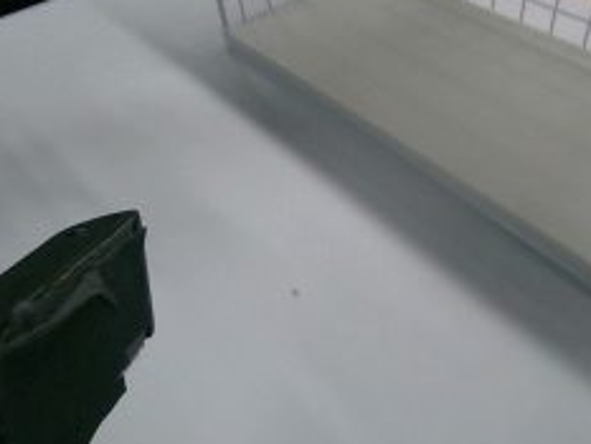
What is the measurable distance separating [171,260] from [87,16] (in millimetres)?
294

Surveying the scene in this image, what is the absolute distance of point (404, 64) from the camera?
1.157ft

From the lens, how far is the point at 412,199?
29.4cm

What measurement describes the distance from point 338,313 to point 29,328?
0.198 meters

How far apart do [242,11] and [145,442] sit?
310mm

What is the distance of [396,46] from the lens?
0.367 m

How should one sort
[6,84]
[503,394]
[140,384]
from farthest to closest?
[6,84] → [140,384] → [503,394]

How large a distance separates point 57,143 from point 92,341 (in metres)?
0.324

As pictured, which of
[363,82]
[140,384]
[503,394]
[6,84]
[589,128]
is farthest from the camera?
[6,84]

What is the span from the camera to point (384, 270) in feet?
0.875

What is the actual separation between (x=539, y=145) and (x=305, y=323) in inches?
6.19

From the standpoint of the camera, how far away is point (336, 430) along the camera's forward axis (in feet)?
0.726

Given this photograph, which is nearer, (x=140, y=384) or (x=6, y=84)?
(x=140, y=384)

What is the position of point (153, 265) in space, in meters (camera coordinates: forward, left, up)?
(0.291, 0.070, -0.021)

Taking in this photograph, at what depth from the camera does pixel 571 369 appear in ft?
0.717

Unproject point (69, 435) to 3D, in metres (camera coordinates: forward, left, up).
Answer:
(0.072, 0.027, -0.026)

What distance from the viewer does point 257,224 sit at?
29.9 centimetres

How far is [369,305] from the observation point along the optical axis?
255 mm

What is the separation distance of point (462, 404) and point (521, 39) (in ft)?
0.835

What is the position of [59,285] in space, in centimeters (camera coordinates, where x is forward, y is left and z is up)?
(7.2, 2.8, -0.8)

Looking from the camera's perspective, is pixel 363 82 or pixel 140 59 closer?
pixel 363 82

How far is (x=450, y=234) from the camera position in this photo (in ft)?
0.899

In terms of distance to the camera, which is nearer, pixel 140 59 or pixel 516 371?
pixel 516 371
